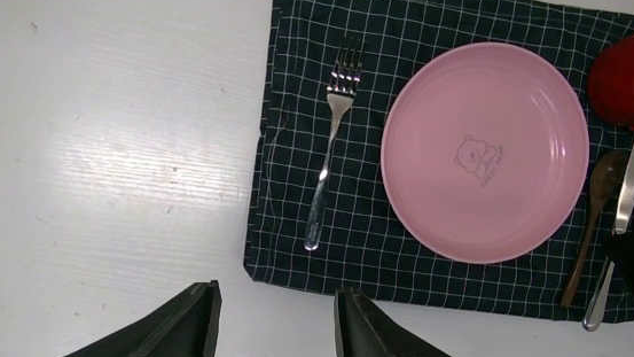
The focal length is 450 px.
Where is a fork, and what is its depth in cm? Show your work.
Location: (346, 69)
Edge pixels: (304, 243), (354, 38)
Span in pixels = √((354 − 304)² + (243 − 38)²) = 211 px
True span ≈ 19.1 cm
Distance from the camera = focal length × true span ÷ span in pixels = 450 × 19.1 ÷ 211 = 40.7 cm
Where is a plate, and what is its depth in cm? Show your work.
Location: (484, 146)
Edge pixels: (444, 255), (525, 51)
Span in pixels = √((525 − 444)² + (255 − 51)²) = 219 px
True span ≈ 19.7 cm
Distance from the camera = focal length × true span ÷ span in pixels = 450 × 19.7 ÷ 219 = 40.5 cm
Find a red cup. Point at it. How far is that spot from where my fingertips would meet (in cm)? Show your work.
Where the fingertips would meet: at (274, 295), depth ≈ 14.9 cm
Red cup: at (625, 74), depth ≈ 38.4 cm
Forward = object depth − fingertip depth = 38.4 − 14.9 = 23.5 cm
Right of the fingertips ≈ 29.3 cm
Down from the fingertips ≈ -16.4 cm
Distance = √(forward² + right² + down²) = √(23.5² + 29.3² + (-16.4)²) = 41.0 cm
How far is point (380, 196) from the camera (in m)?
0.42
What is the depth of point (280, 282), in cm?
42.2
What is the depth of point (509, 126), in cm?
42.9
